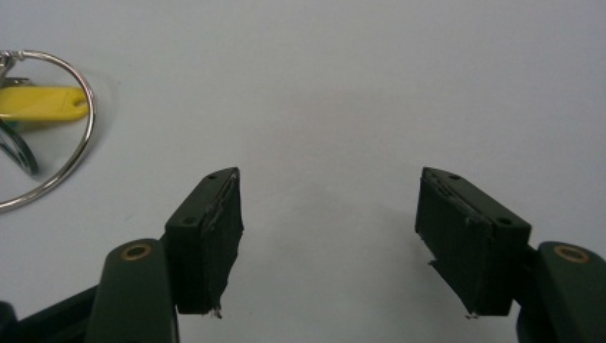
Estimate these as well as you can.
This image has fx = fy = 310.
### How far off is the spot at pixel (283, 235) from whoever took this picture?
12.1 centimeters

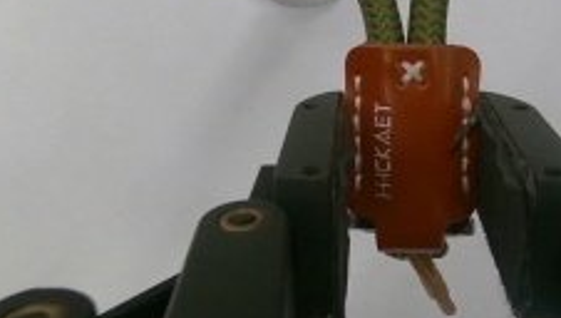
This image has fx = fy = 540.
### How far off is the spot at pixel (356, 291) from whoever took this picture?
26.8 centimeters

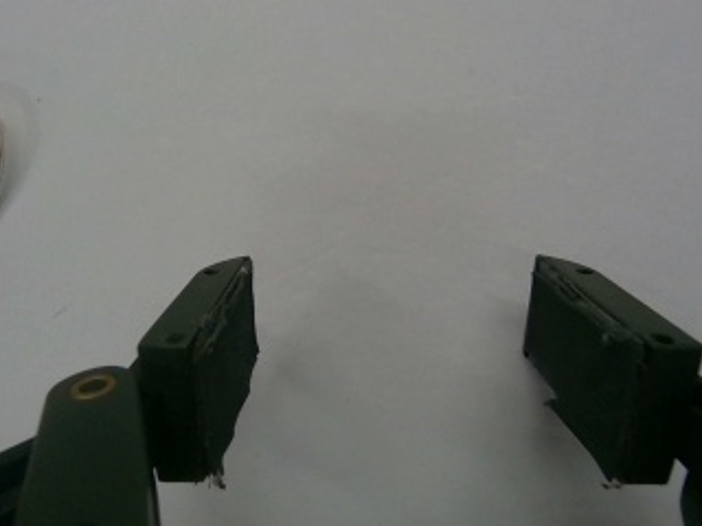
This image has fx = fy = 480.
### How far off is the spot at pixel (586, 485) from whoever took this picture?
9.7 centimeters

